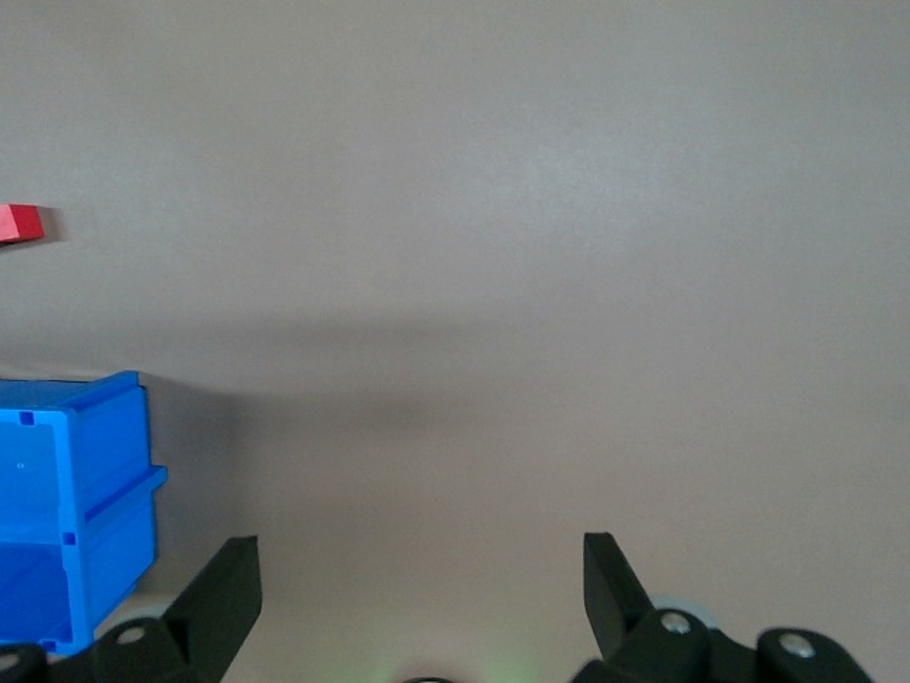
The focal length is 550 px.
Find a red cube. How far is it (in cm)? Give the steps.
Location: (20, 221)
Edge pixels: (22, 205), (22, 241)
Size in pixels = 241 - 205 = 36 px
Real size ≈ 3.8 cm
Depth = focal length * real size / size in pixels = 550 * 3.8 / 36 = 58.1 cm
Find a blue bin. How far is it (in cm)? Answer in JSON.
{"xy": [80, 477], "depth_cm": 51.4}
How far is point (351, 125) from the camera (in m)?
0.571
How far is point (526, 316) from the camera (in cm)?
60.0
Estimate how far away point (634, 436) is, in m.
0.619
